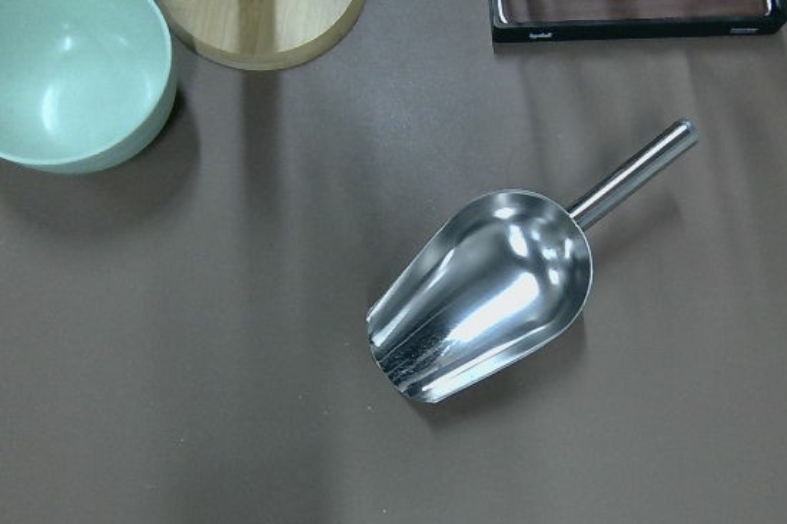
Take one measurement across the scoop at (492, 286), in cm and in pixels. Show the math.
Physical size: about 24.1 cm
Endpoints: (383, 370), (694, 131)
Size in the image = sqrt((694 - 383)^2 + (370 - 131)^2) = 392 px
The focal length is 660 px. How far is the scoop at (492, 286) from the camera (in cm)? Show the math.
Depth = focal length * physical size / size in the image = 660 * 24.1 / 392 = 40.6 cm
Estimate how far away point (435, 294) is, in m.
0.411
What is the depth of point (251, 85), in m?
0.456
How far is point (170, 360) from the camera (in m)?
0.416
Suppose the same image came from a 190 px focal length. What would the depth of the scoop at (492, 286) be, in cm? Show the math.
Depth = focal length * physical size / size in the image = 190 * 24.1 / 392 = 11.7 cm
